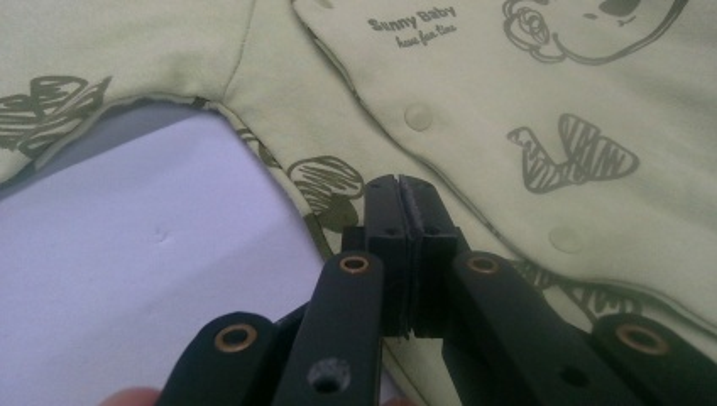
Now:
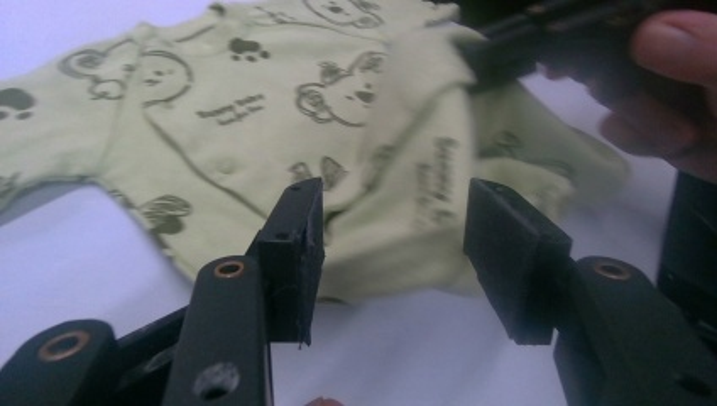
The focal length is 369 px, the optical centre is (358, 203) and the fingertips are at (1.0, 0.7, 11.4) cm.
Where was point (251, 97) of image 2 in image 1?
[438, 10]
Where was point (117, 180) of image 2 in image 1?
[251, 113]
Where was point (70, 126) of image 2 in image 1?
[184, 13]
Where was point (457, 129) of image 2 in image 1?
out of view
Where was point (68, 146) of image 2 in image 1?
[181, 45]
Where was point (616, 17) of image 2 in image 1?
out of view
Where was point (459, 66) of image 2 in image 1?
out of view
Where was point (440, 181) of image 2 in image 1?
out of view
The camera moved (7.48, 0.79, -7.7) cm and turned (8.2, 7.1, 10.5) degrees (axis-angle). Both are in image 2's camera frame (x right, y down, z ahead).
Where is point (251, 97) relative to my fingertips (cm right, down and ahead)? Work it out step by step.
Same point in image 1: (438, 10)
Lens distortion: small
With the camera's turn undone = (438, 10) rotated by (-8.2, -7.1, -10.5) degrees = (359, 68)
Parallax in x = 359 - 251 = 108 px
Pixels from centre = 359 - 358 = 1 px
Depth = (focal length * move right - pixels from centre * move ahead) / parallax = (369 * 7.48 - 1 * (-7.7)) / 108 = (2760.12 - (-7.7)) / 108 = 2767.82 / 108 = 25.6 cm
Right of the camera = (x - centre x) * depth / focal length = (251 - 358) * 25.6 / 369 = -7.4 cm
Down from the camera = (y - centre y) * depth / focal length = (97 - 203) * 25.6 / 369 = -7.4 cm
From the fingertips = (right, down, depth) - fingertips = (-7.4, -7.4, 25.6) - (1.0, 0.7, 11.4) = (-8.4, -8.1, 14.2) cm
Between the fingers? no
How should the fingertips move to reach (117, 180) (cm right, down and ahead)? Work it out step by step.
Same point in image 1: (251, 113)
Lens distortion: small
With the camera's turn undone = (251, 113) rotated by (-8.2, -7.1, -10.5) degrees = (192, 190)
Parallax in x = 192 - 117 = 75 px
Pixels from centre = 192 - 358 = -166 px
Depth = (focal length * move right - pixels from centre * move ahead) / parallax = (369 * 7.48 - (-166) * (-7.7)) / 75 = (2760.12 - 1278.2) / 75 = 1481.92 / 75 = 19.8 cm
Right of the camera = (x - centre x) * depth / focal length = (117 - 358) * 19.8 / 369 = -12.9 cm
Down from the camera = (y - centre y) * depth / focal length = (180 - 203) * 19.8 / 369 = -1.2 cm
From the fingertips = (right, down, depth) - fingertips = (-12.9, -1.2, 19.8) - (1.0, 0.7, 11.4) = (-13.9, -1.9, 8.4) cm
Between the fingers? no
